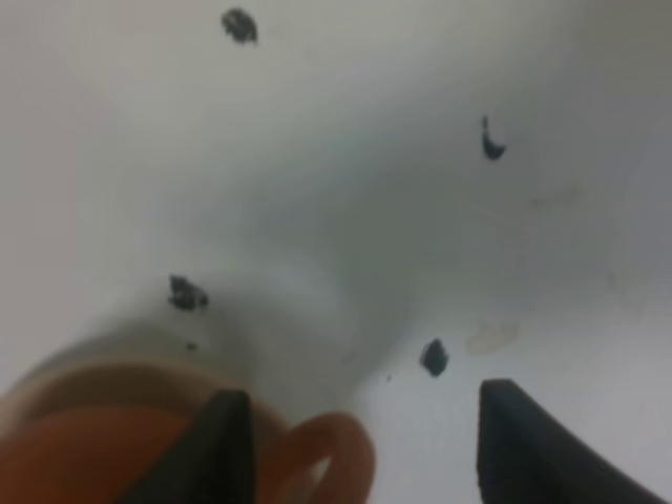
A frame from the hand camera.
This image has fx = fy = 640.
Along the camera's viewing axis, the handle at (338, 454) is 178 mm out.
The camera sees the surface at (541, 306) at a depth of 178 mm.
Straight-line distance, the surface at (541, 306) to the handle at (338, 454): 69 mm.
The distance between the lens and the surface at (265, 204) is 173 mm.
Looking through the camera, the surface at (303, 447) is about 176 mm away.
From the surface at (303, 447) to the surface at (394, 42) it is 112 mm.
